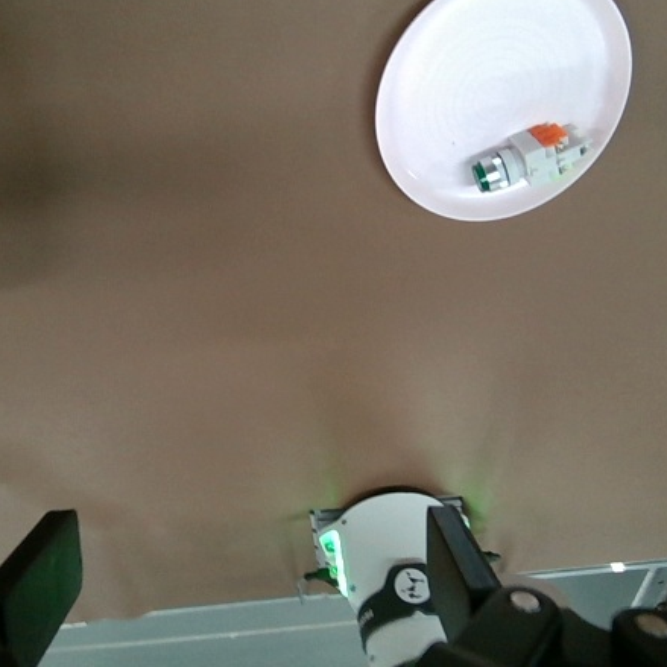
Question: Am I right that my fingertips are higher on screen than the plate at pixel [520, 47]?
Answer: No

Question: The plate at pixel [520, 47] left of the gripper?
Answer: No

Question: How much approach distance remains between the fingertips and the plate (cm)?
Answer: Approximately 27.5 centimeters

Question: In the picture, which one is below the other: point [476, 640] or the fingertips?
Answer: Point [476, 640]

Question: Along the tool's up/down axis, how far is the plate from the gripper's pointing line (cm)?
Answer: Up by 21.2 centimeters

